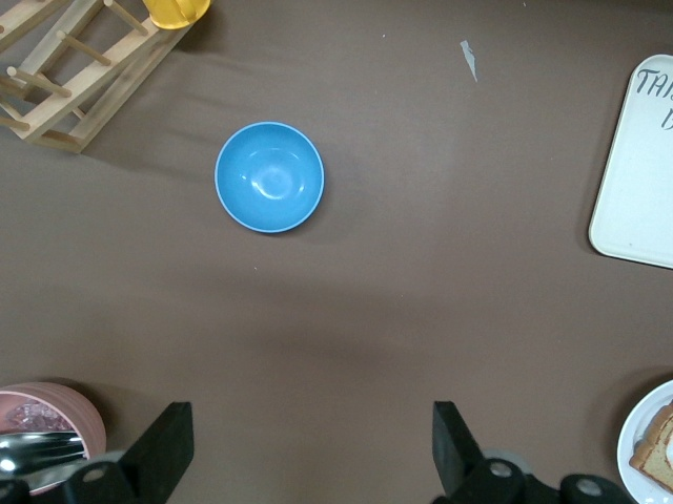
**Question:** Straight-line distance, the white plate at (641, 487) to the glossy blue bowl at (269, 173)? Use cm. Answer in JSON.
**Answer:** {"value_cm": 68.2}

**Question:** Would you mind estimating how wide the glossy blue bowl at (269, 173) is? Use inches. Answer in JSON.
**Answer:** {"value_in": 5.4}

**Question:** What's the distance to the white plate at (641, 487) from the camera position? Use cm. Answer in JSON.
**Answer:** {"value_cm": 57.5}

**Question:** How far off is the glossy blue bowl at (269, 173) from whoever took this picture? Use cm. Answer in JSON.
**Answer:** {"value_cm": 53.9}

